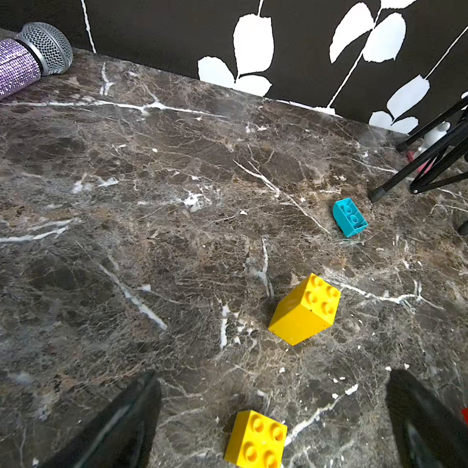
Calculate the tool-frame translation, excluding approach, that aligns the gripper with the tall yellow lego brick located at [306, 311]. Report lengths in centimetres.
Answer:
right 3.1 cm, then down 6.7 cm
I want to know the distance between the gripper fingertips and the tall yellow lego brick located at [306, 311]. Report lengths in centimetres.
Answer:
12.9 cm
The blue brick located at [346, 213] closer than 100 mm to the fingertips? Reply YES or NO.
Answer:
NO
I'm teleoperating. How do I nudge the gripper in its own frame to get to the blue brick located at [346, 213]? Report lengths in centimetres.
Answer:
right 11.0 cm, then down 6.4 cm, then forward 29.0 cm
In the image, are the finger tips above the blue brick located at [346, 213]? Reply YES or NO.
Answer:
NO
